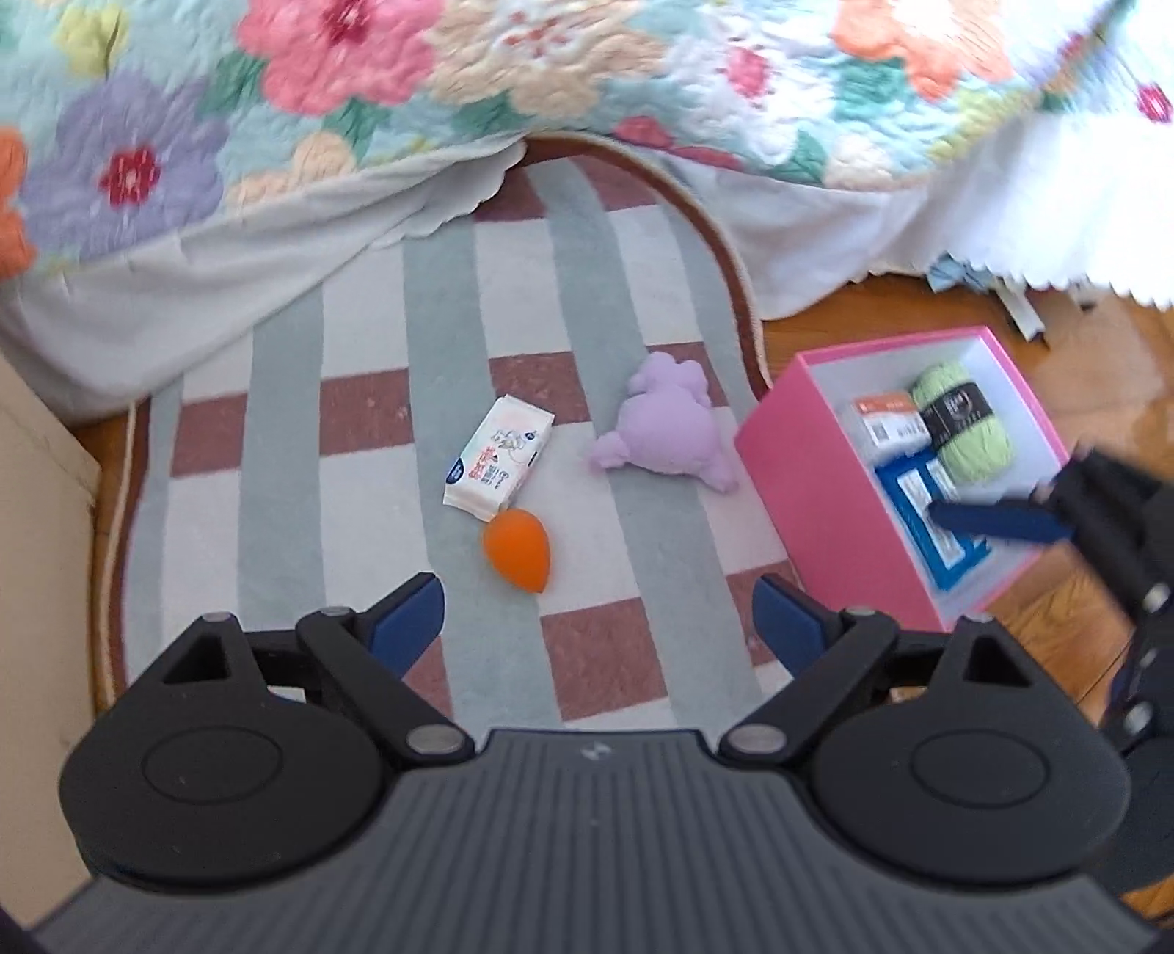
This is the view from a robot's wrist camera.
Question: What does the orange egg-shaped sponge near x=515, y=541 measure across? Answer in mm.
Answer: 39 mm

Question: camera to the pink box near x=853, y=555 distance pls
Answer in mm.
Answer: 317 mm

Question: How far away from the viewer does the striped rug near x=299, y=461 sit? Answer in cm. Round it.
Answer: 35 cm

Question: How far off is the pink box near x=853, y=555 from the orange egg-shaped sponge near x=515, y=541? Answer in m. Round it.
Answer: 0.21 m

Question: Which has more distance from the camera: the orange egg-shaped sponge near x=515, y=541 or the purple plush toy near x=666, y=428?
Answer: the purple plush toy

